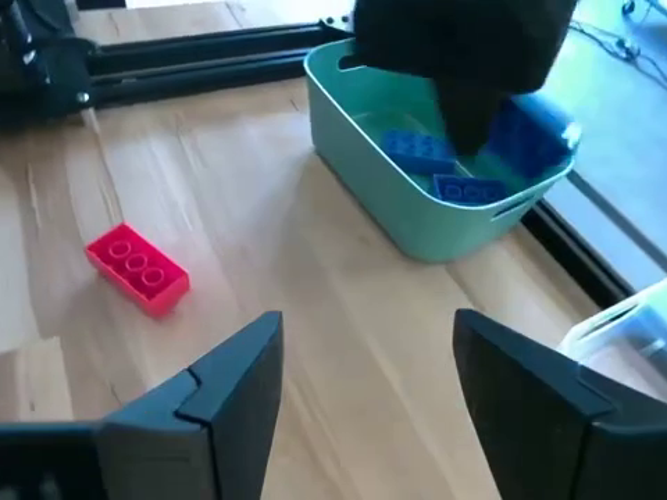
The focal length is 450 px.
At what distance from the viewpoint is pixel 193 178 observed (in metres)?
0.374

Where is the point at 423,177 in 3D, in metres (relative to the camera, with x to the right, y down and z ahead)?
(0.081, -0.066, 0.409)

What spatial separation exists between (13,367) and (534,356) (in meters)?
0.292

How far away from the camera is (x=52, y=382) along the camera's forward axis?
10.17 inches

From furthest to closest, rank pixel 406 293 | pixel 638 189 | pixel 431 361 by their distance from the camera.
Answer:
pixel 638 189 → pixel 406 293 → pixel 431 361

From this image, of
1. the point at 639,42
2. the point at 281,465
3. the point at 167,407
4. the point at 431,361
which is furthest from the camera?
the point at 639,42

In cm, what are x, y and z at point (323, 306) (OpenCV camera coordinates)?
(-0.7, 3.9, 31.7)

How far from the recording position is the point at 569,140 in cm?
33.8

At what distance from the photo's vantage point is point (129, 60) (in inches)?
16.98

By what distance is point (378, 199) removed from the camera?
1.128ft

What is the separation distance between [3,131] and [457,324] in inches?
16.77

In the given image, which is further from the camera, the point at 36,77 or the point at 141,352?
the point at 36,77

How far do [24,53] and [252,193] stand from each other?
0.205m

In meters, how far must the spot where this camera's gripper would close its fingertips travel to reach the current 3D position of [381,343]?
0.203

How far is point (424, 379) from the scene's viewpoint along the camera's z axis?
0.966 feet

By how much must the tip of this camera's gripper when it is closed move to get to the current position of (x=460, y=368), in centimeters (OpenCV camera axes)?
(1.8, 0.7, -0.9)

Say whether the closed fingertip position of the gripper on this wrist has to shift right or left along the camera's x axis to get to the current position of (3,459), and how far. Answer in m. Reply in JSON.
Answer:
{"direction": "left", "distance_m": 0.037}

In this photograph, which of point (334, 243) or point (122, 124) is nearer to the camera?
point (334, 243)

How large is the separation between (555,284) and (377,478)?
0.697 feet

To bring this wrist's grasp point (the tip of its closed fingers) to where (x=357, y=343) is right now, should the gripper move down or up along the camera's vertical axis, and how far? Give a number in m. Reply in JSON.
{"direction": "down", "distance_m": 0.044}

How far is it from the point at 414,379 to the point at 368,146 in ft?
0.529

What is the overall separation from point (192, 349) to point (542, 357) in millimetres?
245

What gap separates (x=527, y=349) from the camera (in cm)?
8.2

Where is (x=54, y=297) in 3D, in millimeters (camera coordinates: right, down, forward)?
(-181, 31, 291)

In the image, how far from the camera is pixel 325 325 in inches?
12.14

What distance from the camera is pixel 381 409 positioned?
279mm

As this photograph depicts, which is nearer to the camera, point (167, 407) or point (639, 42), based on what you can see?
point (167, 407)
